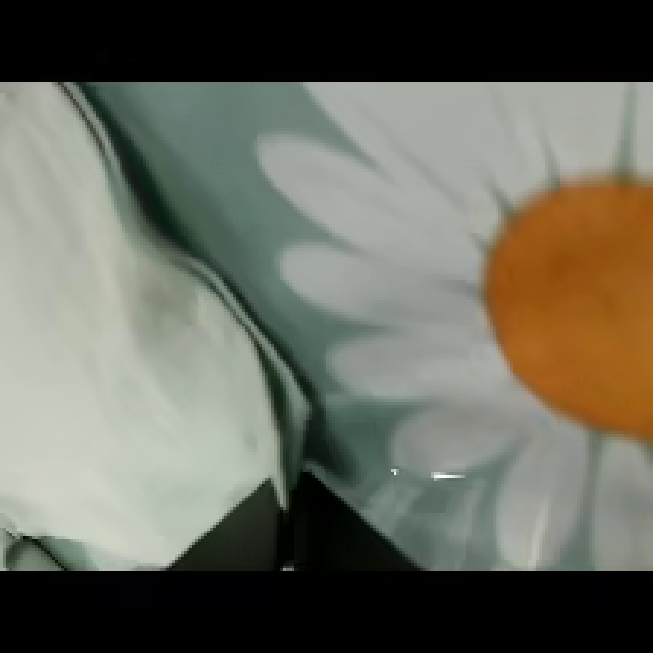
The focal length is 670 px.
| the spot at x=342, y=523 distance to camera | 6.1 in |
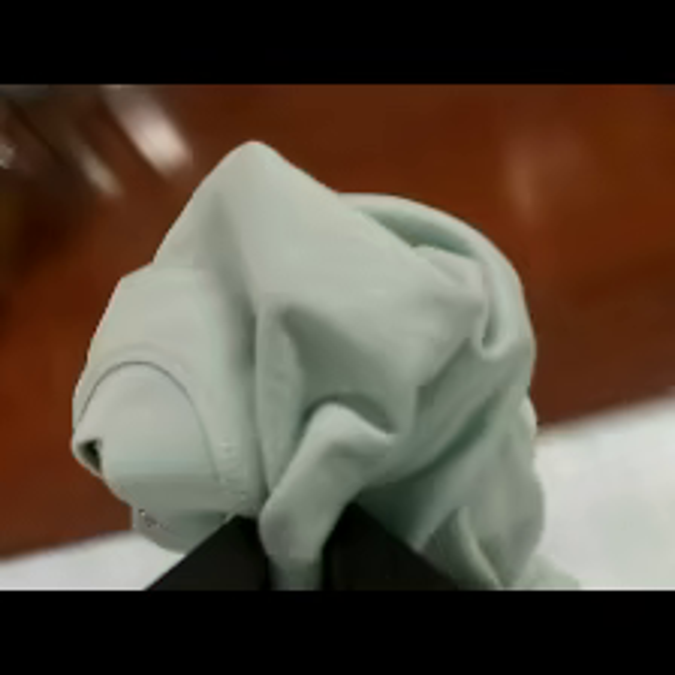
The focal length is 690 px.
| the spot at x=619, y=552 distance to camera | 19.3 in |
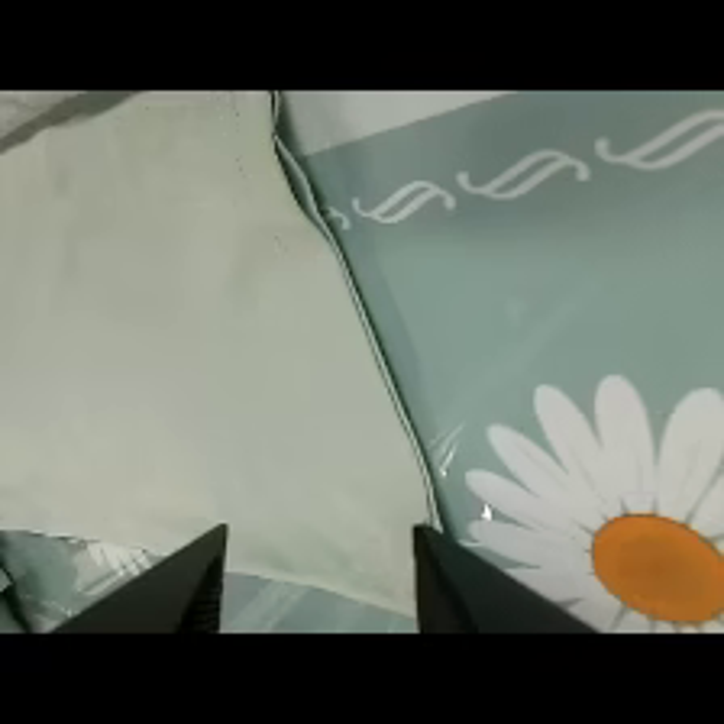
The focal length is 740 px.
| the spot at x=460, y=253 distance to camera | 7.9 in |
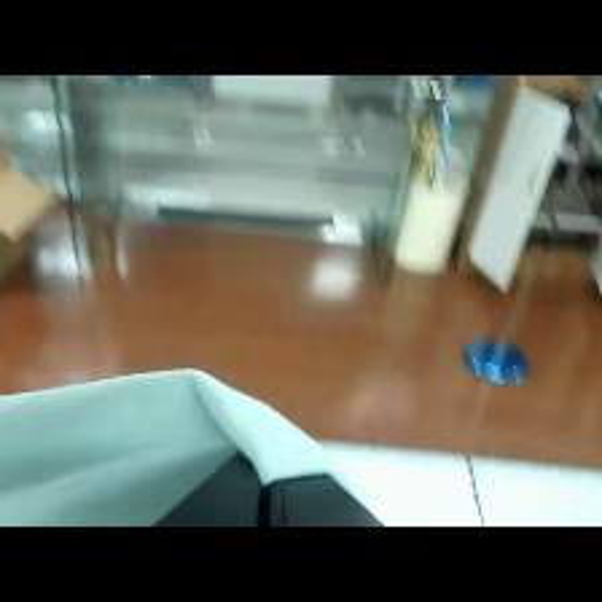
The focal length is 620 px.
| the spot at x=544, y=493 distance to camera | 35.6 in |
